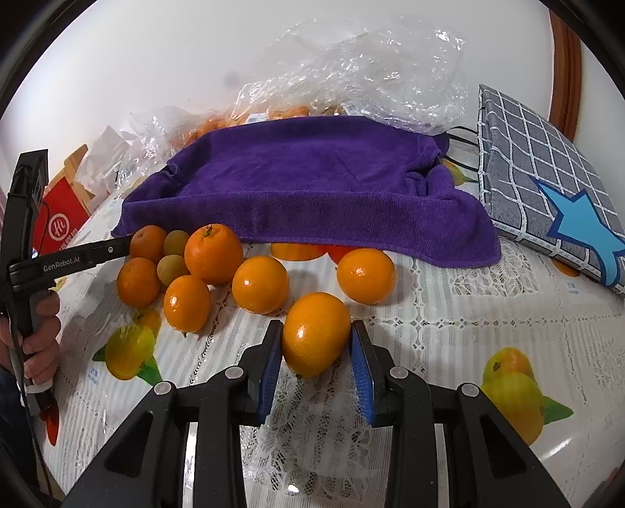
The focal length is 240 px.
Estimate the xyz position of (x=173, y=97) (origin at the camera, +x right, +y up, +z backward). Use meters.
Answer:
(-0.374, 0.439, -0.425)

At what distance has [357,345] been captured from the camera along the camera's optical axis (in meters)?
0.095

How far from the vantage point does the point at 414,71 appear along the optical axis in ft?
0.752

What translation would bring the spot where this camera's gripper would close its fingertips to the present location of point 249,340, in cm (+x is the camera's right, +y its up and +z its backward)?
(-4.0, -0.7, -0.3)

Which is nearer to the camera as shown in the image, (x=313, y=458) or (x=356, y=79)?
(x=313, y=458)

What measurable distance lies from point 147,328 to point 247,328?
0.084 m

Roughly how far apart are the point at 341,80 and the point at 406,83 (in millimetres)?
113

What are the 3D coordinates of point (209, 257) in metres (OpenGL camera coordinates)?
(-0.068, 0.006, -0.142)

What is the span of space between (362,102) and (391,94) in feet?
0.149

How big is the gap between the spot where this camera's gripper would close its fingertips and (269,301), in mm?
32

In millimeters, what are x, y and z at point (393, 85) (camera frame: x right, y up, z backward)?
(111, 262, -264)

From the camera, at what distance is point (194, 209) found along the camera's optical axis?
0.180 metres

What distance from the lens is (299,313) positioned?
4.19 inches

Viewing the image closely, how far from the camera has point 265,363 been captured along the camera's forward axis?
8.0cm

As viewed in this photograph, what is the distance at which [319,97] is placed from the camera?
34.4 cm

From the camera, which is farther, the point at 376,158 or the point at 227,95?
the point at 227,95

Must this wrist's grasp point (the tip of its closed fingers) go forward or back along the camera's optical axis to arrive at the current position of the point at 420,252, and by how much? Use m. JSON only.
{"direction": "forward", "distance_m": 0.023}

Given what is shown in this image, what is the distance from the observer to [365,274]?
0.127m

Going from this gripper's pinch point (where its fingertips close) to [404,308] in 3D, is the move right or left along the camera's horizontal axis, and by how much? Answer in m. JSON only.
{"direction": "right", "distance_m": 0.050}

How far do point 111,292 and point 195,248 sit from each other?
0.420 feet

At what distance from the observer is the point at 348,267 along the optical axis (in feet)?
0.434

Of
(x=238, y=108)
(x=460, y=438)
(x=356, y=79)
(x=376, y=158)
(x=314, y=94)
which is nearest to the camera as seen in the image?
(x=460, y=438)

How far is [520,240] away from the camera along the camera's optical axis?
14.5 centimetres

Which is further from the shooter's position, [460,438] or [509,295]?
[509,295]

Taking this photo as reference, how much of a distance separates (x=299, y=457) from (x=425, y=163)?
24.2 cm

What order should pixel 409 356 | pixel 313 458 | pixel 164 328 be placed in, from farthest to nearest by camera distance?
pixel 164 328, pixel 409 356, pixel 313 458

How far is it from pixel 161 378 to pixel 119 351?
53 mm
